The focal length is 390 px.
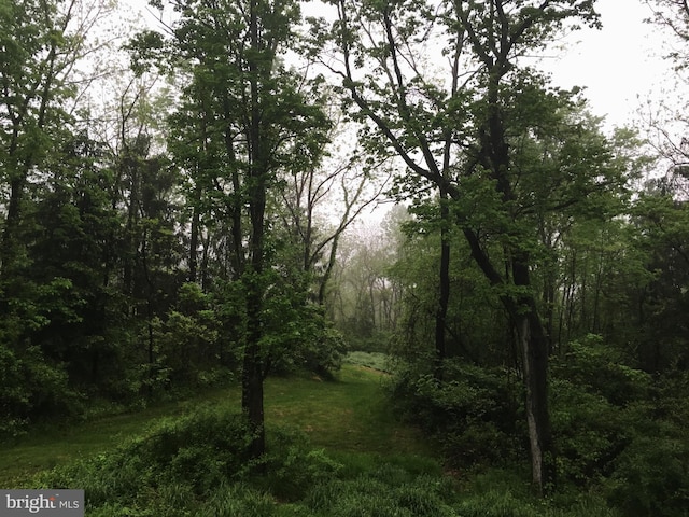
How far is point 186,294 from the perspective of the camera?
739 centimetres

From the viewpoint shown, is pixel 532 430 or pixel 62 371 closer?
pixel 532 430

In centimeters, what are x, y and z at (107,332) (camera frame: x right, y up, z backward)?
(-745, -231, -1234)

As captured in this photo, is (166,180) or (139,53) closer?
(139,53)

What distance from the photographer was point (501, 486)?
7301 mm

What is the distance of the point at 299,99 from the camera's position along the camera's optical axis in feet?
24.6

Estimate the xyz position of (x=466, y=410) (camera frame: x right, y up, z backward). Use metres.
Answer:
(3.09, -3.85, -9.95)

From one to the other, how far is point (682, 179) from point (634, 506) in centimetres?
1161

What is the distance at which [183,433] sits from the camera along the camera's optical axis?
285 inches

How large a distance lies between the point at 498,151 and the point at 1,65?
12524 millimetres

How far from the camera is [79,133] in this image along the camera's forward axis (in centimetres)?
1334

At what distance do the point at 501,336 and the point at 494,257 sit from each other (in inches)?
106

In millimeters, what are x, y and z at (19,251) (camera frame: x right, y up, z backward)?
(-8279, 178, -10031)

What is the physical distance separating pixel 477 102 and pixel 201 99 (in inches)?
210

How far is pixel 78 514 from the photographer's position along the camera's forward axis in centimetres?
466

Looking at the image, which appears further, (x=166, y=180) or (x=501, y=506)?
(x=166, y=180)

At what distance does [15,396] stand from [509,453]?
448 inches

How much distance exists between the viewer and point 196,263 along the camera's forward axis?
670 inches

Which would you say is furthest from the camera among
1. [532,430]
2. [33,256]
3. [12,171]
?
[33,256]

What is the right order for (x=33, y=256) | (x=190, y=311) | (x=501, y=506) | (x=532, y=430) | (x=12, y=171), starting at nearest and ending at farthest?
1. (x=501, y=506)
2. (x=532, y=430)
3. (x=12, y=171)
4. (x=33, y=256)
5. (x=190, y=311)

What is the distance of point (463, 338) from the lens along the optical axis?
13.6m

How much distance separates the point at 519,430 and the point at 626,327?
8121 mm

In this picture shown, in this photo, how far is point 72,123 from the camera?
38.9 ft
